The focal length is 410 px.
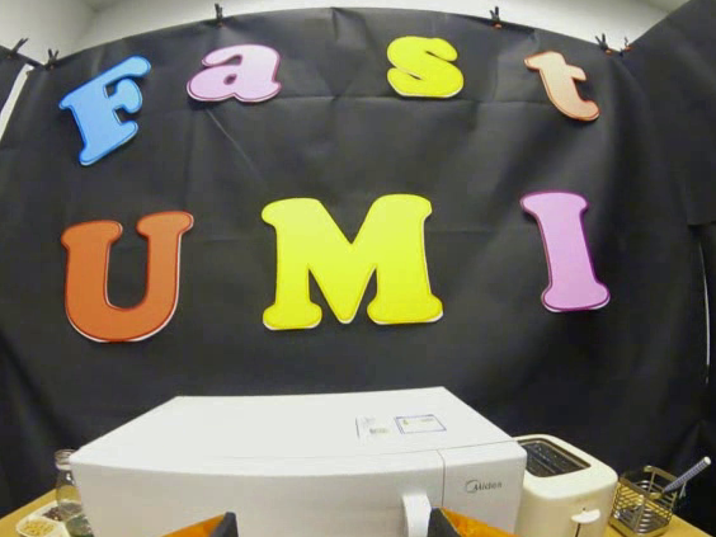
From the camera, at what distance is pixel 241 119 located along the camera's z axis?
0.837 meters

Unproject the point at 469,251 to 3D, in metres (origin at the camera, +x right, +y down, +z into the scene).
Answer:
(0.218, -0.042, 0.782)

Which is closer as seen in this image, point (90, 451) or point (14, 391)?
point (90, 451)

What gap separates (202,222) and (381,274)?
0.375 m

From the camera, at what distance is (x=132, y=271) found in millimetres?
728

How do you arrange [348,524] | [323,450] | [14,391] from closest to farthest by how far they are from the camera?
1. [348,524]
2. [323,450]
3. [14,391]

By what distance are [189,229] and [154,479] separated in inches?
24.15

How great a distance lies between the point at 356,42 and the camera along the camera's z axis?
0.901 meters

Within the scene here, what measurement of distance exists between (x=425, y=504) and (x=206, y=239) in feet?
2.222

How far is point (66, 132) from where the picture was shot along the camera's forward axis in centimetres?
76.8

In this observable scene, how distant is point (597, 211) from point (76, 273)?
3.653ft

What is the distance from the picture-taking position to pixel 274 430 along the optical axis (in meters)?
0.357

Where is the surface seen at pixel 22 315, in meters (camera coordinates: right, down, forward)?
(-0.710, 0.072, 0.641)

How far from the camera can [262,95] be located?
2.814 ft

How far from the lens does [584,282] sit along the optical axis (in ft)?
2.455

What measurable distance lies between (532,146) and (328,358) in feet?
2.268

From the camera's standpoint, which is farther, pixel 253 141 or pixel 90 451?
pixel 253 141

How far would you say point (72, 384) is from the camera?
0.643 meters

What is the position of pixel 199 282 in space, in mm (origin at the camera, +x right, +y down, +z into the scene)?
(-303, 23, 740)

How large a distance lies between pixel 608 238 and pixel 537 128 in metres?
0.324

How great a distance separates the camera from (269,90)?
2.829 ft

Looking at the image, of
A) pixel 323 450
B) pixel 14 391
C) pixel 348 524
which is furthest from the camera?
pixel 14 391

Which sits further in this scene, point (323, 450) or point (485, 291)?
point (485, 291)
